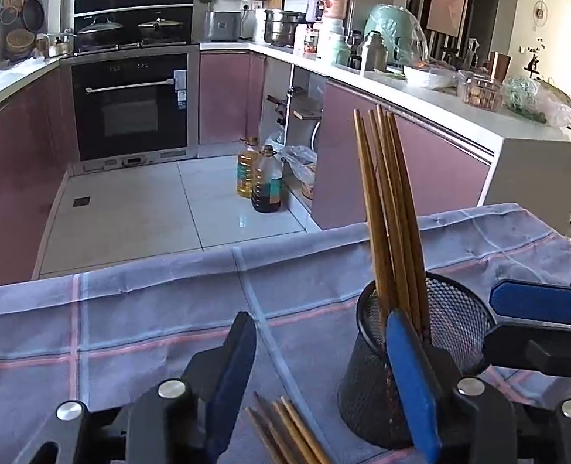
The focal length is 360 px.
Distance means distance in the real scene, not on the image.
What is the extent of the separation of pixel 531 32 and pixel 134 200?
4.894 metres

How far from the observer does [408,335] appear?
0.096 m

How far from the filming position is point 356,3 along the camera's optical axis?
154.1cm

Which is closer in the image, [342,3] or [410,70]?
[410,70]

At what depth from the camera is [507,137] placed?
2.103ft

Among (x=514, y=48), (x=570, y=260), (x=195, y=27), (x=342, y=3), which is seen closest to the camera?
(x=570, y=260)

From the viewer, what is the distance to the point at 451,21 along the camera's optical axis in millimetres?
3066

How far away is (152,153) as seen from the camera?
227.4cm

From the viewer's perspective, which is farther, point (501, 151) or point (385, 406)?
point (501, 151)

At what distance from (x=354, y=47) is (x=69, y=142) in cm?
179.5

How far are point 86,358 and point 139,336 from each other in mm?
51

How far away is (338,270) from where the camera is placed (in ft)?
1.186

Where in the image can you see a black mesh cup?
(458, 318)

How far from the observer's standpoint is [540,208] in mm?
817

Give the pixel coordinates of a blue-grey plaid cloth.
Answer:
(24,347)

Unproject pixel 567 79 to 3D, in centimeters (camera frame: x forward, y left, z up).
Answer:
(379.8, -414.0, 229.3)

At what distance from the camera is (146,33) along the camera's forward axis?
6.439ft

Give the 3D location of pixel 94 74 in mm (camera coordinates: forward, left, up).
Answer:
(1840, 1194, 946)

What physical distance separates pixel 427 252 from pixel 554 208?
0.793 meters
